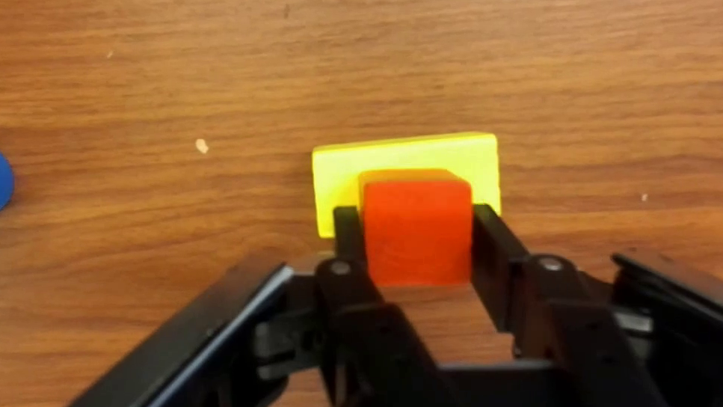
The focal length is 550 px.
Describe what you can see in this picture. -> A black gripper holds a red-orange block above a wooden surface. Behind the held block is a yellow rectangular block, and part of a rounded blue object shows at the left edge. A few small pale specks are scattered on the wood.
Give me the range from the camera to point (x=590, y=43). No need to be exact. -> Approximately 0.20 meters
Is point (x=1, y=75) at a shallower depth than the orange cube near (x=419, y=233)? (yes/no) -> No
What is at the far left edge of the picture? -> It is part of a blue object with a rounded edge.
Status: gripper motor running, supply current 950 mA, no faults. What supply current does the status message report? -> 950 mA
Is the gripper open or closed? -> The gripper is closed around a block.
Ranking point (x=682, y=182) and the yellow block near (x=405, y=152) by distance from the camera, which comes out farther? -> Point (x=682, y=182)
